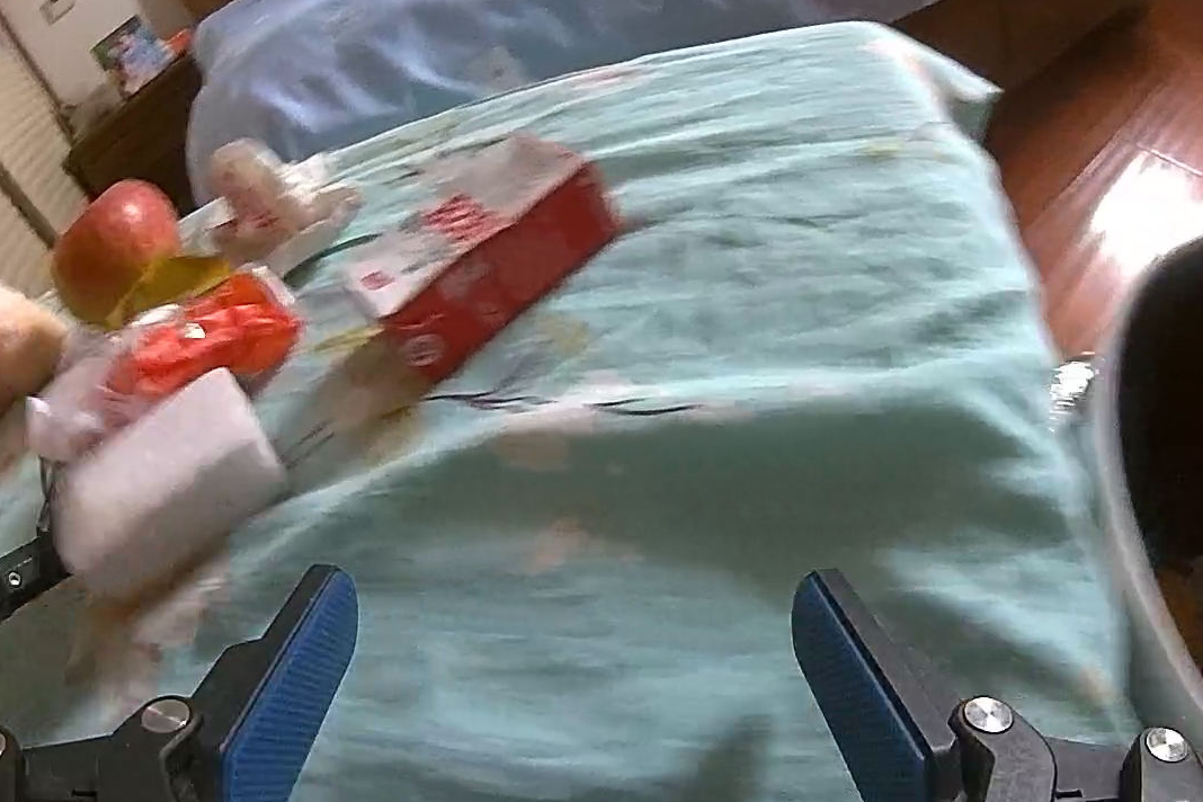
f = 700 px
<question>Sorting the image centre and the orange wrapper by x ascending, which comes first, the object or the centre?</question>
<answer>the object</answer>
<question>Should the camera pan left to bring the orange wrapper to the centre of the shot?</question>
<answer>yes</answer>
